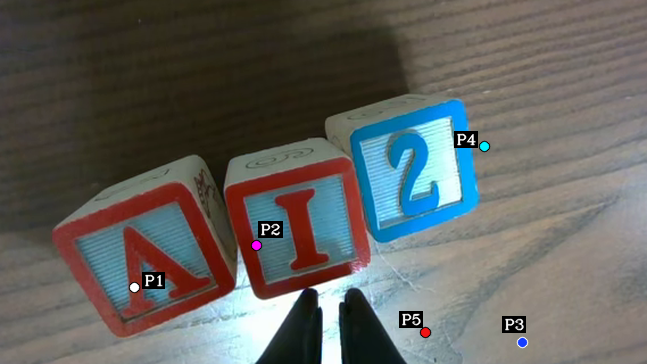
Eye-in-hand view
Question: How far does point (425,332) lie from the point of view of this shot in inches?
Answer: 5.5 in

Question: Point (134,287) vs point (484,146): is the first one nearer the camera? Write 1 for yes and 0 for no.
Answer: 1

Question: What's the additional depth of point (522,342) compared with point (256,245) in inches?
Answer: 2.7 in

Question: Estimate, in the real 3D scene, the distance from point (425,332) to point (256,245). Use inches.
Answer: 3.5 in

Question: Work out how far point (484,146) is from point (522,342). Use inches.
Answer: 3.5 in

